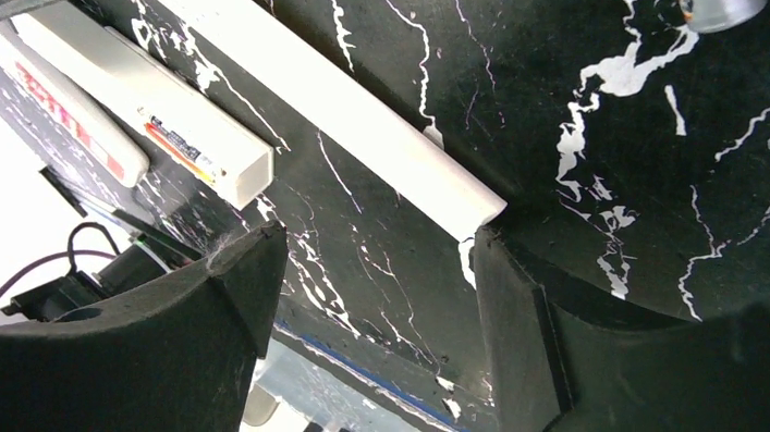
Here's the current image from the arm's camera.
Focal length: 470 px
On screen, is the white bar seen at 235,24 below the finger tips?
no
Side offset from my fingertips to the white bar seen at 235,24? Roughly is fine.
left: 4 centimeters
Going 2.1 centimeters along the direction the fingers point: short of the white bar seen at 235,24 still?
yes
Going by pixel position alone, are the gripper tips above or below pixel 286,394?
above
